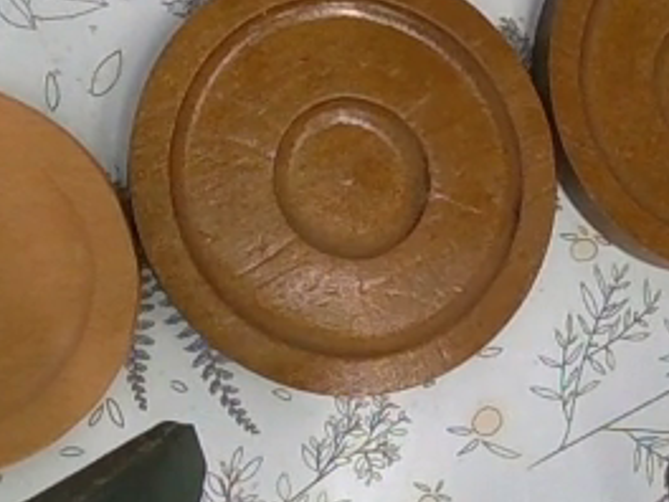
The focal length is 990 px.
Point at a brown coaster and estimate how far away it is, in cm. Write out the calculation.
Pixel: (345, 188)
Endpoints: (130, 174), (553, 174)
Span in the image = 553 - 130 = 423 px
True span: about 10.7 cm
Depth = focal length * true span / span in the image = 990 * 10.7 / 423 = 25.0 cm
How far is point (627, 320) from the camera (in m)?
0.285
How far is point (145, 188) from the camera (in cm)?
22.8
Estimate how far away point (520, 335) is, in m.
0.274
